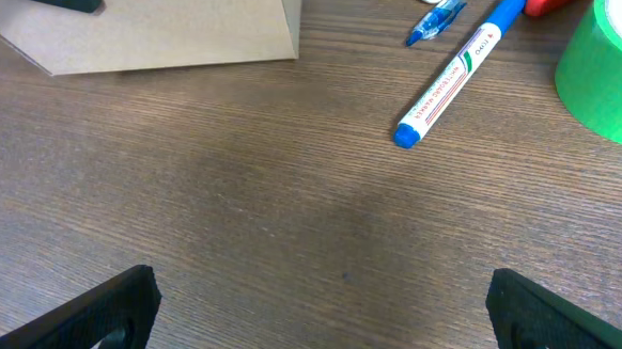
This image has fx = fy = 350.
From the fingertips, the nearer of the marker seen at (x=416, y=124) and the tape roll is the marker.
In my own camera frame, to point at the box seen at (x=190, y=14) I have to go up.
From the hand's current position, the box is to the left.
The box has a depth from the camera of 21 cm.
